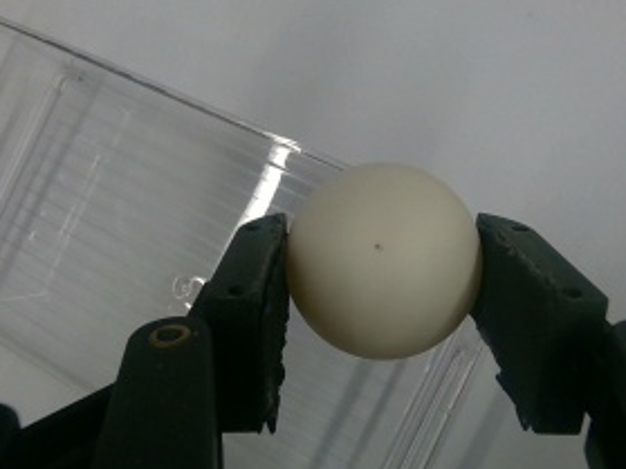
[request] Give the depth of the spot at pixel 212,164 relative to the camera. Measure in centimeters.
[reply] 25 cm.
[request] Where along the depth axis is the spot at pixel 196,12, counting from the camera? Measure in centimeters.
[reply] 26 cm.
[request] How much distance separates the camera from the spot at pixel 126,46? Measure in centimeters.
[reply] 27 cm.
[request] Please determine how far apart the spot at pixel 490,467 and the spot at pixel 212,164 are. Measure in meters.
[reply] 0.19 m.
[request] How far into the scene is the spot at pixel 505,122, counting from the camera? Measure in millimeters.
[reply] 219 mm.
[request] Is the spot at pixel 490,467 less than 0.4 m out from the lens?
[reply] Yes.
